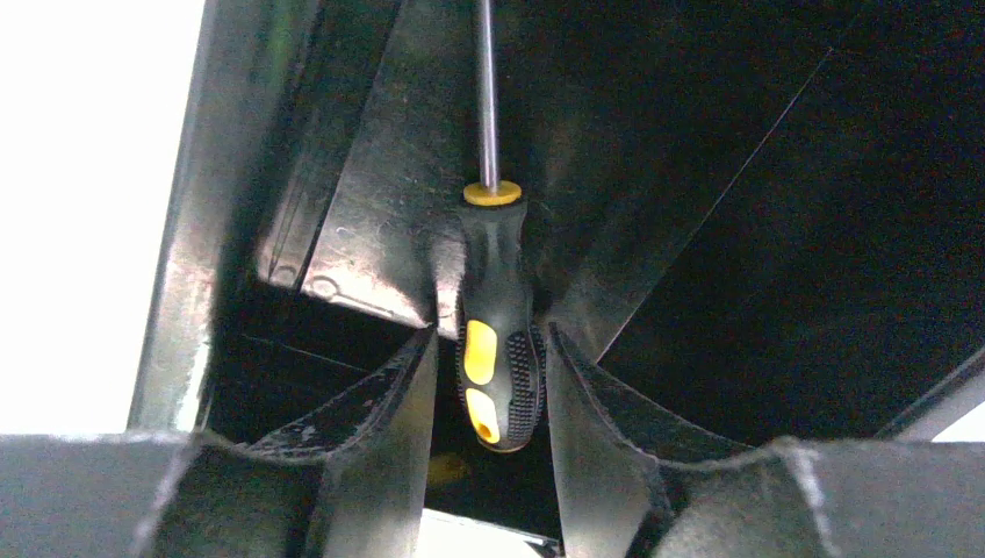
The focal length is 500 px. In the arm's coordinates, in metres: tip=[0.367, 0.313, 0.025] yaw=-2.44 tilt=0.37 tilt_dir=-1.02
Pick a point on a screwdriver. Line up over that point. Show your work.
Screwdriver: pixel (501, 343)
Spot straight below the gripper: (491, 335)
Error right in the image ≈ 0.002 m
Error up in the image ≈ 0.007 m
Image right, in the arm's axes = (cos(yaw), sin(yaw)) = (cos(-2.44), sin(-2.44)) = (-0.764, -0.645)
Image up, in the arm's axes = (-sin(yaw), cos(yaw)) = (0.645, -0.764)
Move = error right · image right + error up · image up = 0.002 · (-0.764, -0.645) + 0.007 · (0.645, -0.764) = (0.003, -0.007) m
Target = tip + move = (0.367, 0.313) + (0.003, -0.007) = (0.370, 0.306) m
Distance to move = √(0.003² + (-0.007)²) = 0.008 m
Lined up already (within 0.02 m)? 0.008 < 0.02, so yes
